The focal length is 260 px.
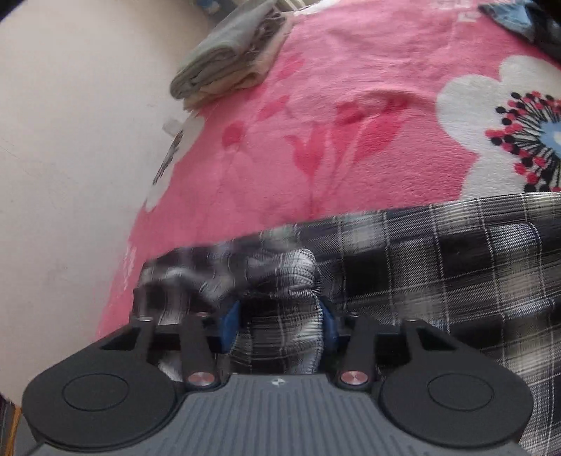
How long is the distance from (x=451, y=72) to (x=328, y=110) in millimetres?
141

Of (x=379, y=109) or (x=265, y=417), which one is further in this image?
(x=379, y=109)

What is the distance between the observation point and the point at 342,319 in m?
0.09

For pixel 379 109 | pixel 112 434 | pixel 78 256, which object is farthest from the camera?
pixel 78 256

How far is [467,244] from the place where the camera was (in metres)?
0.12

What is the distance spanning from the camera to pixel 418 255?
0.437ft

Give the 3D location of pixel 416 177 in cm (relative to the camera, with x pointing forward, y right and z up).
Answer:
(16.7, 9.9, 4.5)

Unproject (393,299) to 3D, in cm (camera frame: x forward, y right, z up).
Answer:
(13.6, 6.5, -3.4)

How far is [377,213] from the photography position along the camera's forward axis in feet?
0.54

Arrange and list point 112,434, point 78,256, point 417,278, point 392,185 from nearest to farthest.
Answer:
point 112,434 < point 417,278 < point 392,185 < point 78,256

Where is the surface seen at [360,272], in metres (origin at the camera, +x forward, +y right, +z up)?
(0.152, 0.050, -0.020)

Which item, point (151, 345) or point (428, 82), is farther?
point (428, 82)

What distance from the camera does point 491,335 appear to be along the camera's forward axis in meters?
0.09

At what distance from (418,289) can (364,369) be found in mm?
88

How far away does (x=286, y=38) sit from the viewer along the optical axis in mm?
390

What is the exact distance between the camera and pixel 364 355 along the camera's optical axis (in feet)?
0.21

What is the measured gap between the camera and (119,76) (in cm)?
84.2

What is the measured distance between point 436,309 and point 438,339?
0.06 m

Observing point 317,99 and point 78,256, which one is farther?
point 78,256

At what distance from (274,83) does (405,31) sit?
0.21 meters

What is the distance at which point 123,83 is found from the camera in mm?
870

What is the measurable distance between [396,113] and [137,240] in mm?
414

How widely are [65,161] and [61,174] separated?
57 millimetres
